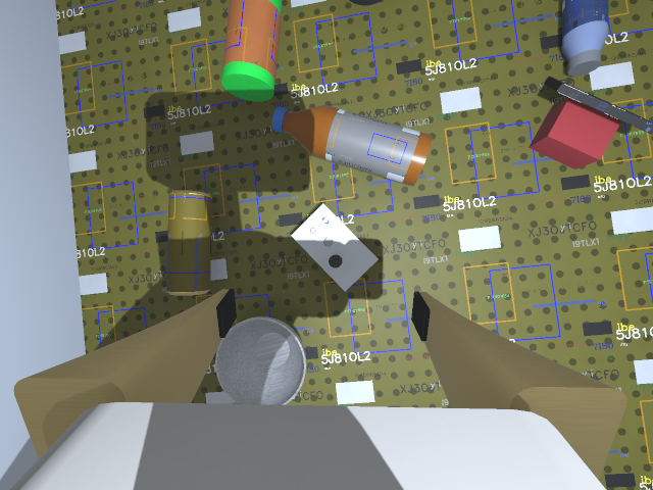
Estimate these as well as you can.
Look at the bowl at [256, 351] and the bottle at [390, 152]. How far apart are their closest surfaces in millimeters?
209 mm
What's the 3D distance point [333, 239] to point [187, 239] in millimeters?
184 mm
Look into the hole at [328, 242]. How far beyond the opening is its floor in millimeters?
7 mm
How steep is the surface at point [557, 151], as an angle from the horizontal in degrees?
90 deg
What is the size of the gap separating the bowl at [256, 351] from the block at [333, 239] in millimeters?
77 mm
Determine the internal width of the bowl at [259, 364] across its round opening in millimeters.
106 mm
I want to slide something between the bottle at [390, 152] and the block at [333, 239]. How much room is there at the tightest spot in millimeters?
55 mm
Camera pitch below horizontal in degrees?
84 deg
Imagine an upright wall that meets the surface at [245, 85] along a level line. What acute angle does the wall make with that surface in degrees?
0 deg
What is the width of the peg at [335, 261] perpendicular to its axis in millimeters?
16 mm
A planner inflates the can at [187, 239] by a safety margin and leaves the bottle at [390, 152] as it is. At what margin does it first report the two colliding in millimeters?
122 mm
